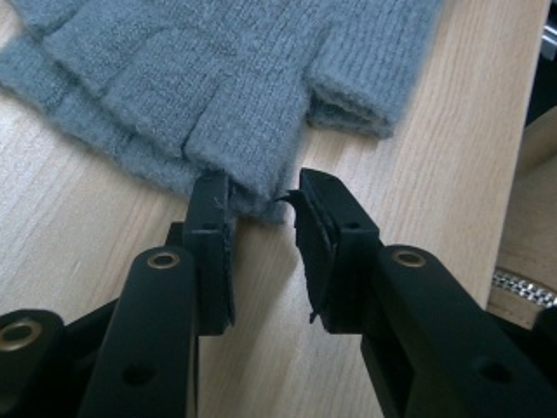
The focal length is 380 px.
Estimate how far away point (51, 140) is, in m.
0.108
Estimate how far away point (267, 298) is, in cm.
11.1
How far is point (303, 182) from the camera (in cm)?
9.8
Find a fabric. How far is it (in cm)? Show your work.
Pixel: (201, 74)
Endpoints: (40, 108), (402, 108)
Size in pixels = 402 - 40 = 362 px
True size ≈ 10.9 cm
Depth = focal length × true size / size in pixels = 380 × 10.9 / 362 = 11.4 cm
